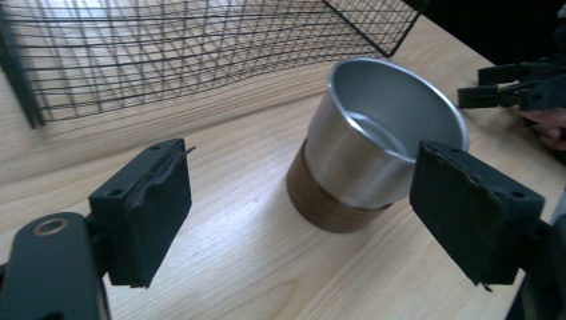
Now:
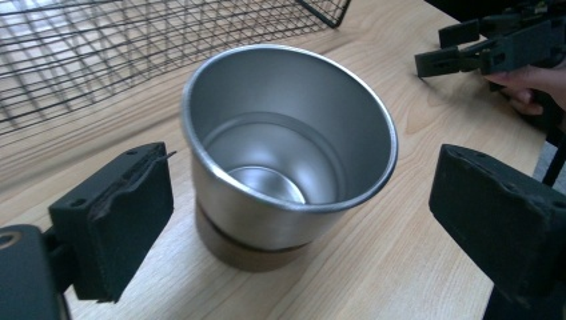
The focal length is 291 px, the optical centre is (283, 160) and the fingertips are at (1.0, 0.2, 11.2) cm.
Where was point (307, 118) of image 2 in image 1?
[387, 118]
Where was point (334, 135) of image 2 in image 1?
[407, 134]
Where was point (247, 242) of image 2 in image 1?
[338, 195]
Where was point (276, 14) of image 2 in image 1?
[341, 39]
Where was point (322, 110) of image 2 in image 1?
[402, 111]
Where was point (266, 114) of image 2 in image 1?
[356, 112]
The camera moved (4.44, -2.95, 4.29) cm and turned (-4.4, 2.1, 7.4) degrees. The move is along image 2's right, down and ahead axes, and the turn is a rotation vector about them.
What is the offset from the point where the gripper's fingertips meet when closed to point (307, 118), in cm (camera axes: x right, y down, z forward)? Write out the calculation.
Match in image 1: (387, 118)
Lens distortion: small
With the camera's turn undone = (387, 118) rotated by (4.4, -2.1, -7.4) degrees = (369, 83)
Shift in x = 369 - 307 = 62 px
Pixels from centre = 369 - 283 = 86 px
Depth = (focal length * move right - pixels from centre * move ahead) / shift = (291 * 4.44 - 86 * 4.29) / 62 = (1292.04 - 368.94) / 62 = 923.1 / 62 = 14.9 cm
Right of the camera = (x - centre x) * depth / focal length = (307 - 283) * 14.9 / 291 = 1.2 cm
Down from the camera = (y - centre y) * depth / focal length = (118 - 160) * 14.9 / 291 = -2.2 cm
From the fingertips = (right, down, depth) - fingertips = (1.2, -2.2, 14.9) - (1.0, 0.2, 11.2) = (0.2, -2.4, 3.7) cm
Would closing now pinch that exact spot? no
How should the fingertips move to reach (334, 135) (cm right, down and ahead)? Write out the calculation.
Match in image 1: (407, 134)
Lens distortion: small
With the camera's turn undone = (407, 134) rotated by (4.4, -2.1, -7.4) degrees = (390, 97)
Shift in x = 390 - 334 = 56 px
Pixels from centre = 390 - 283 = 107 px
Depth = (focal length * move right - pixels from centre * move ahead) / shift = (291 * 4.44 - 107 * 4.29) / 56 = (1292.04 - 459.03) / 56 = 833.01 / 56 = 14.9 cm
Right of the camera = (x - centre x) * depth / focal length = (334 - 283) * 14.9 / 291 = 2.6 cm
Down from the camera = (y - centre y) * depth / focal length = (135 - 160) * 14.9 / 291 = -1.3 cm
From the fingertips = (right, down, depth) - fingertips = (2.6, -1.3, 14.9) - (1.0, 0.2, 11.2) = (1.6, -1.5, 3.7) cm
Would closing now pinch that exact spot? no
